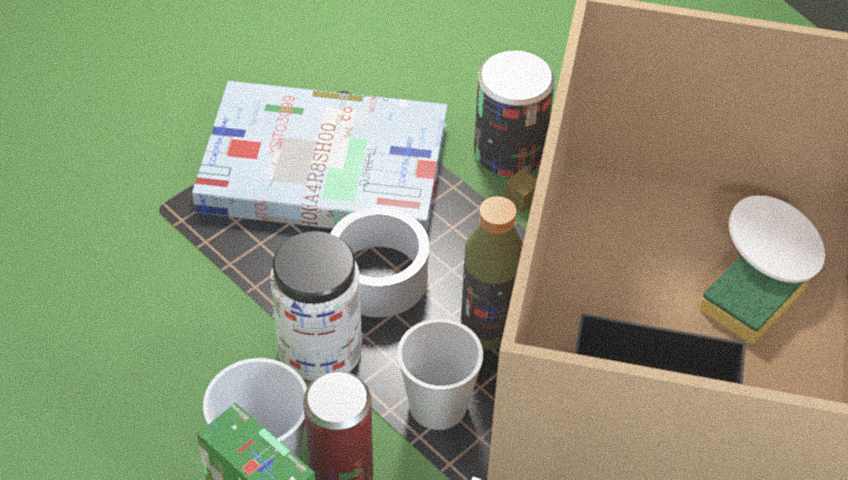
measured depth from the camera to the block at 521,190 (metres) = 1.37
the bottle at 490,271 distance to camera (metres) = 1.19
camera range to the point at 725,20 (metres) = 1.24
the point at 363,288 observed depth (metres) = 1.27
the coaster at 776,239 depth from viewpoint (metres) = 1.31
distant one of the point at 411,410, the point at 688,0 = point at 688,0
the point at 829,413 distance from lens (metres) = 0.99
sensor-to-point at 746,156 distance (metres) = 1.36
